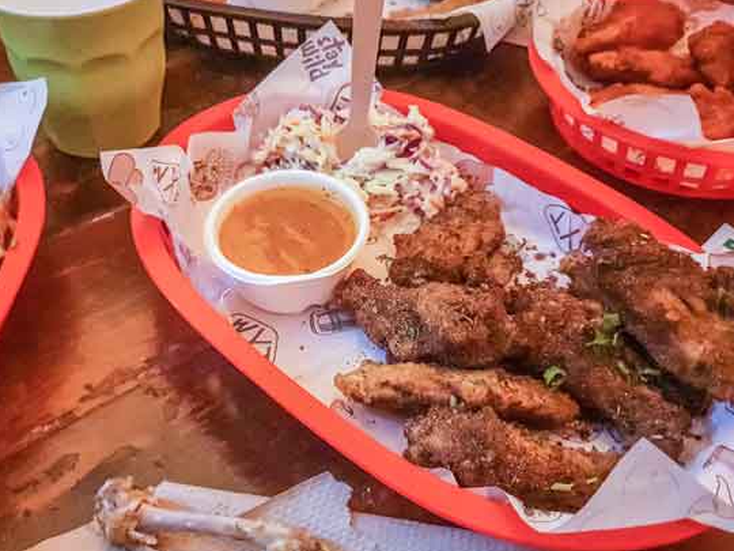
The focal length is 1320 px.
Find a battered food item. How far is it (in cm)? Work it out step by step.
Location: (457, 391)
Endpoints: (335, 380), (577, 404)
Size in pixels = sqrt((577 - 335)^2 + (404 - 380)^2) = 243 px
Physical size ≈ 7.9 cm
Distance = focal length * physical size / size in pixels = 1320 * 7.9 / 243 = 42.9 cm
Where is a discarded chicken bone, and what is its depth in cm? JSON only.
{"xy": [184, 521], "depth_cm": 40.8}
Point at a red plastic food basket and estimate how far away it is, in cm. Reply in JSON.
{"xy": [359, 440], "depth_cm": 40.4}
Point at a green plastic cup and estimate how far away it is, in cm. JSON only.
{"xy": [84, 31], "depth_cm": 48.0}
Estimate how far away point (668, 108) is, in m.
0.499
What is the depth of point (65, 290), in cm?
47.6
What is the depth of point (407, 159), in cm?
51.6
